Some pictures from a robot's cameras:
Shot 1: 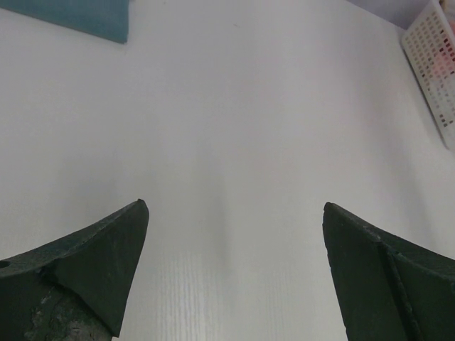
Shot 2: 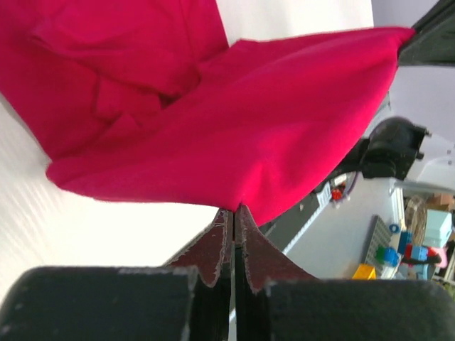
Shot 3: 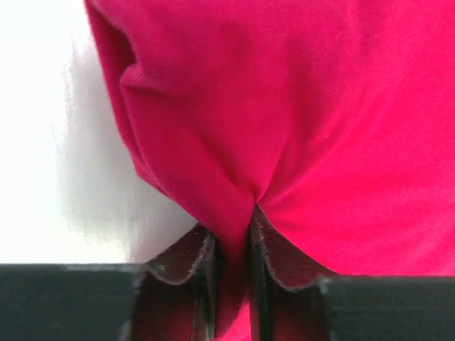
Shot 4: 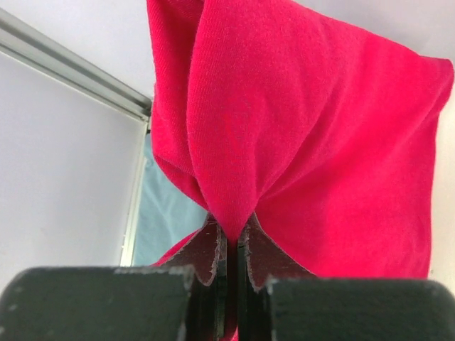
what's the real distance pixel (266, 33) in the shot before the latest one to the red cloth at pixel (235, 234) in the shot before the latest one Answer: 7.8 cm
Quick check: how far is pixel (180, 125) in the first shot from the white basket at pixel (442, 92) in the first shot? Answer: 54.5 cm
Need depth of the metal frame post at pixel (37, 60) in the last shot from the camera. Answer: 36.5 cm
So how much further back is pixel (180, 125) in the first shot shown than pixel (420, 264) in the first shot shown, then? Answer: 27.8 cm
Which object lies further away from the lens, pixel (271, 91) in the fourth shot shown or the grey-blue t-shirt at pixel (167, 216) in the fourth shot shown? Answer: the grey-blue t-shirt at pixel (167, 216) in the fourth shot shown
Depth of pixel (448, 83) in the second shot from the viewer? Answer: 66.1 cm
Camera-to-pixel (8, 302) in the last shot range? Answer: 3.3 cm
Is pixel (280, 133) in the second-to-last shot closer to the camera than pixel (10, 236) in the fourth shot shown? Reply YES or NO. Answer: YES
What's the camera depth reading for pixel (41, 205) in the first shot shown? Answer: 26.8 cm
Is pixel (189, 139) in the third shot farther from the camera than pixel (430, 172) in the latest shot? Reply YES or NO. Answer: NO
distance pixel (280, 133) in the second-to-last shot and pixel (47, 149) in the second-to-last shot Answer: 9.1 cm
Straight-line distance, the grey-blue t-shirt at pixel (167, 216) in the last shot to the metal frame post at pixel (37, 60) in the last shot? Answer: 24.0 cm
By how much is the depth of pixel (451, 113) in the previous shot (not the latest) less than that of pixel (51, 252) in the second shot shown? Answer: 10.3 cm
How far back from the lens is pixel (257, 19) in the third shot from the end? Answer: 40.1 cm
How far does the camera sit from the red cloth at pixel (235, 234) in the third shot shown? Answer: 12.2 cm
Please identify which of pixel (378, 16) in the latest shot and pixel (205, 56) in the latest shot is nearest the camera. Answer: pixel (205, 56) in the latest shot
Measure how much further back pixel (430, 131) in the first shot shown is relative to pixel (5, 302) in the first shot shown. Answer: 54.8 cm
